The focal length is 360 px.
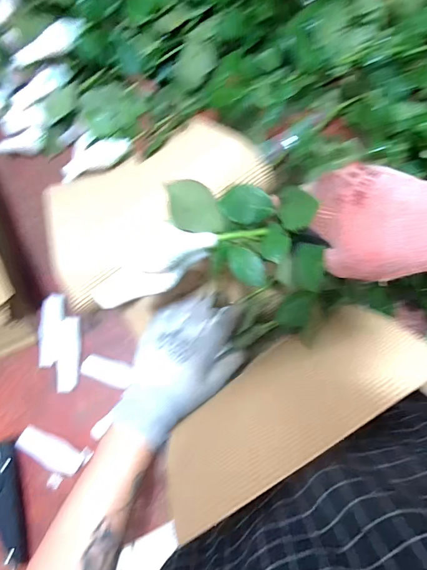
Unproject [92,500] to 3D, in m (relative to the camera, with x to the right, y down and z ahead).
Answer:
(-0.103, 0.184, 0.309)

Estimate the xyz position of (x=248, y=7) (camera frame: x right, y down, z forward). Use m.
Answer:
(0.044, -0.353, 0.462)

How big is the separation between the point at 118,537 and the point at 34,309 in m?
0.326

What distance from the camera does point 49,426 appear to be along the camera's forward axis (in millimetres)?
494

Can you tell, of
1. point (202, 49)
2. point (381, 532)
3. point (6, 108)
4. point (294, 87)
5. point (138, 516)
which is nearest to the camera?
point (381, 532)

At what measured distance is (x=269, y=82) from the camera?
0.450 meters

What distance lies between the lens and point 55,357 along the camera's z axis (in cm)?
49.4

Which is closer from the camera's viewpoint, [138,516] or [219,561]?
[219,561]

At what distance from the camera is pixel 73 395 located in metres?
0.496

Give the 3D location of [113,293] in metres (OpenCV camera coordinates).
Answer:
(-0.072, 0.006, 0.261)

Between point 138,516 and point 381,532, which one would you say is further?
point 138,516

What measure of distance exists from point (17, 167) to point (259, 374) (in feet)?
1.611

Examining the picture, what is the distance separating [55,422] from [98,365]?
9.4 cm

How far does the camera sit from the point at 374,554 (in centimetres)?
17.3

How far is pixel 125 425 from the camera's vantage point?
0.336 meters

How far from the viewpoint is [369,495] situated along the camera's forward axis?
19.6 cm

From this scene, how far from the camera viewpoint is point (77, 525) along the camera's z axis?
0.990 ft

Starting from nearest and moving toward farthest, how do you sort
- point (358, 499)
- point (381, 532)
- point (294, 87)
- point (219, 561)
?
point (381, 532) < point (358, 499) < point (219, 561) < point (294, 87)

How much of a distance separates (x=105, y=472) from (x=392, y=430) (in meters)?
0.240

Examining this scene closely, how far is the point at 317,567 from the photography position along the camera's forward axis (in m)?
0.179

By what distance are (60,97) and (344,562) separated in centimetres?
56.3

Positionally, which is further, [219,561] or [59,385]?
[59,385]

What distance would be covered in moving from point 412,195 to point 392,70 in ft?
1.219
